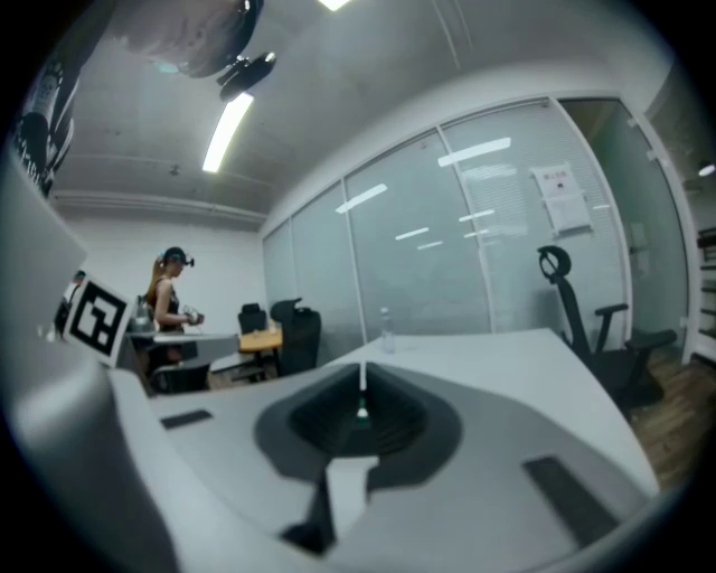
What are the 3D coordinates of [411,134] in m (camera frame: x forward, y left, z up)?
(1.169, -0.433, 1.325)

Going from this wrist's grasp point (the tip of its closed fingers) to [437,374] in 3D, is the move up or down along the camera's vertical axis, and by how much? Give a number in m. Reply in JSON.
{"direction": "down", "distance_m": 0.269}

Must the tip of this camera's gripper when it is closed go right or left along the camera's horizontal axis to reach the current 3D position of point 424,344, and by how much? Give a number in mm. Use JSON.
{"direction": "right", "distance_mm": 345}

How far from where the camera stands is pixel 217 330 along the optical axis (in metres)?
2.29

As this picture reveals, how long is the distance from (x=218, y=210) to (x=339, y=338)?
9.616ft

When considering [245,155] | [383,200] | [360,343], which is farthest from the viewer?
[245,155]

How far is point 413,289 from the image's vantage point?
128.9 cm

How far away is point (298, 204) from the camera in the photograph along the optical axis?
2.22 metres

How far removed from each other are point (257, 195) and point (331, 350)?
3.57 m

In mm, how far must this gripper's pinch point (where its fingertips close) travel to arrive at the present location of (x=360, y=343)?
1615

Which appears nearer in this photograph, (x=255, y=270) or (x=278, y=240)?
(x=278, y=240)

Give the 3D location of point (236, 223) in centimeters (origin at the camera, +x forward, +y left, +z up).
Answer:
(281.0, 254.4, 121.8)

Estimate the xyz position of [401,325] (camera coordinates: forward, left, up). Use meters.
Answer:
(1.363, -0.325, -0.351)

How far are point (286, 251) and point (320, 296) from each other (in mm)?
1016

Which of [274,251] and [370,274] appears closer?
[370,274]

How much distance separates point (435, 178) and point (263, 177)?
10.796 ft

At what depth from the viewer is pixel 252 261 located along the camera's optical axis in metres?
2.93

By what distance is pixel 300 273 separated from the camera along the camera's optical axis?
7.177ft

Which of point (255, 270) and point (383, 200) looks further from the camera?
point (255, 270)

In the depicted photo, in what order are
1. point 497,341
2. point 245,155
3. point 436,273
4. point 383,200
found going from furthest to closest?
point 245,155 → point 383,200 → point 436,273 → point 497,341

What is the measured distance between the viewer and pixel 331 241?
5.950 feet

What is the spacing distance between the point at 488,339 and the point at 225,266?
3.71 meters

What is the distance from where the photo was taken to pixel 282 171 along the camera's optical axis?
2.56 m

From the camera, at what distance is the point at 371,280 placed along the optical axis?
1.52m

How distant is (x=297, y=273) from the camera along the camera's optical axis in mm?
2235

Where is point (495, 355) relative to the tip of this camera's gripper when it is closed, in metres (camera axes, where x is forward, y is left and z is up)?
(0.419, -0.527, -0.229)

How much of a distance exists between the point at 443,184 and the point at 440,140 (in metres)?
0.43
